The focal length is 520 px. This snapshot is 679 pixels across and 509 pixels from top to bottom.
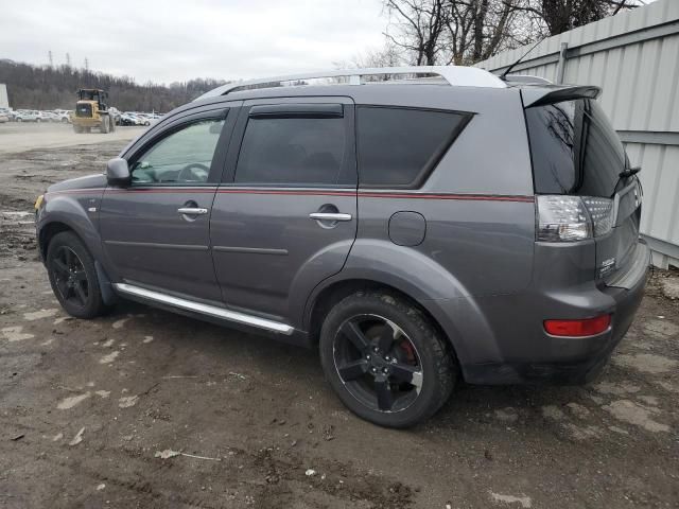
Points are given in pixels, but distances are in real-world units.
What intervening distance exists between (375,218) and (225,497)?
4.86ft

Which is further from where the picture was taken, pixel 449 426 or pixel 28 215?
pixel 28 215

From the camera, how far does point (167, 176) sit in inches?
144

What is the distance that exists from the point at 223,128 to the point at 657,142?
4307mm

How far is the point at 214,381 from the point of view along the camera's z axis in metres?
3.36

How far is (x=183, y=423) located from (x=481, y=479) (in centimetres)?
161

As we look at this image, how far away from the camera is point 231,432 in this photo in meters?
2.81

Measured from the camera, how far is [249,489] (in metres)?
2.38

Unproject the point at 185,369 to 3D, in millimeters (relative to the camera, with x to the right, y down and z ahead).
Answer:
(-1048, 781, 3512)

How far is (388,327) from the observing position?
106 inches

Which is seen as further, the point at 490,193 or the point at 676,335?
the point at 676,335

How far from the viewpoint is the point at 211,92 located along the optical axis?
365 centimetres

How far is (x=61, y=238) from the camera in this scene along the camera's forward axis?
14.0 feet

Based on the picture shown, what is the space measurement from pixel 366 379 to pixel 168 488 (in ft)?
3.80

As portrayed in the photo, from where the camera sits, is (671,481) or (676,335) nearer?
(671,481)

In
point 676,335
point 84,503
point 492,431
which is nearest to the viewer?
point 84,503

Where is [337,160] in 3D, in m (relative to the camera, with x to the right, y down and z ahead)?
(-0.01, -0.52, 2.84)

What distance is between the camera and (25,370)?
3.50 m

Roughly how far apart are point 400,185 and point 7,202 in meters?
9.91

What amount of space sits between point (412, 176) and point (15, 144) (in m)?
28.4

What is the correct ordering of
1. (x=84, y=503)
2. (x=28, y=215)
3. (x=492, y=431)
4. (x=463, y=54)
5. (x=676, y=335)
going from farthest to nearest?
(x=463, y=54)
(x=28, y=215)
(x=676, y=335)
(x=492, y=431)
(x=84, y=503)

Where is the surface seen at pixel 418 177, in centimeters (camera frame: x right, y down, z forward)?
(39, -38, 255)

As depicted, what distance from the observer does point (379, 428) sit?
2.83m
